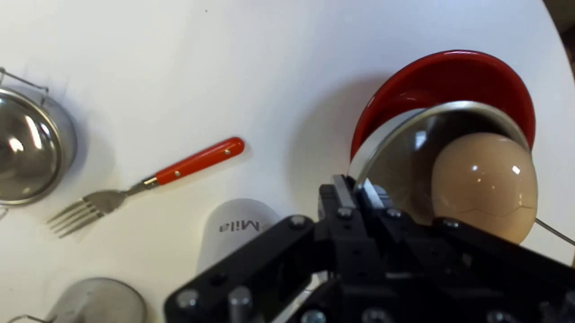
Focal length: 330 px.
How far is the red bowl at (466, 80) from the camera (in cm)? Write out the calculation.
Physical size ≈ 13.6 cm
Edges: (364, 107), (529, 96)
Apparent size = √((529 - 364)² + (107 - 96)²) = 165 px
Depth = focal length × physical size / apparent size = 330 × 13.6 / 165 = 27.2 cm
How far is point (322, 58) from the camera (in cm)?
29.5
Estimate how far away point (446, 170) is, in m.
0.165
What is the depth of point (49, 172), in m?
0.268
